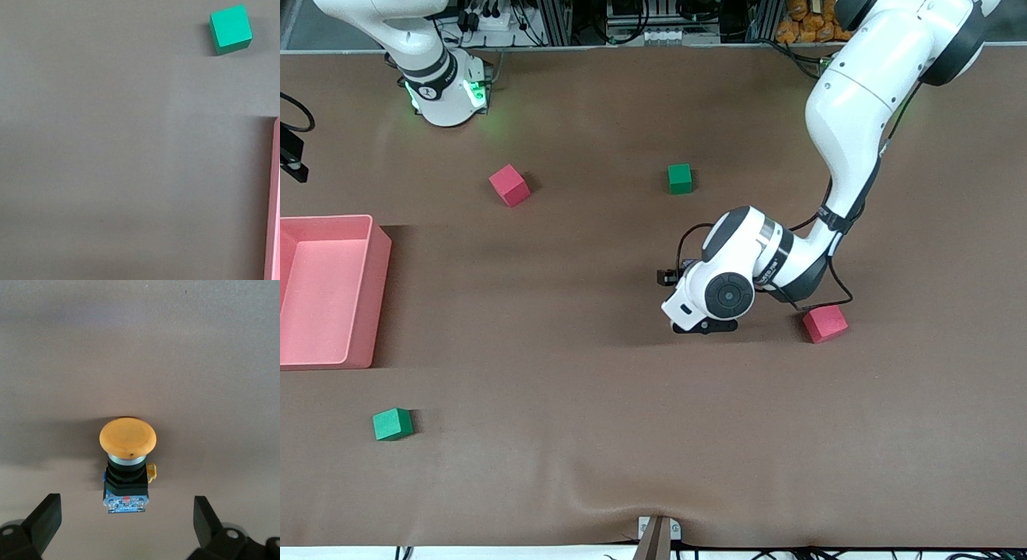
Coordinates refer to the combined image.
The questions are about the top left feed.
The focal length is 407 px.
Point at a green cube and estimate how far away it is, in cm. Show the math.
Pixel: (230, 29)
Opposite edges: (211, 35), (250, 24)
Span in the image = √((250 - 211)² + (35 - 24)²) = 41 px
Actual span ≈ 5.6 cm
Depth = focal length × actual span / span in the image = 407 × 5.6 / 41 = 55.6 cm
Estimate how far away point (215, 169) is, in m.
0.639
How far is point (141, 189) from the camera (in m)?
0.642
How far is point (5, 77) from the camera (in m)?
0.622
